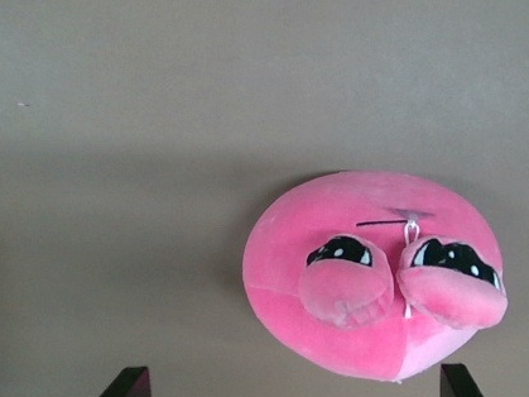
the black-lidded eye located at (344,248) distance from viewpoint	0.26 meters
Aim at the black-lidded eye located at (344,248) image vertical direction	up
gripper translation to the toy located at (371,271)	right by 0.03 meters, up by 0.01 meters and forward by 0.08 meters
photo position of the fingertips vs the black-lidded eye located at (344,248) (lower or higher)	lower
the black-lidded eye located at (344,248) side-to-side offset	right by 0.02 meters
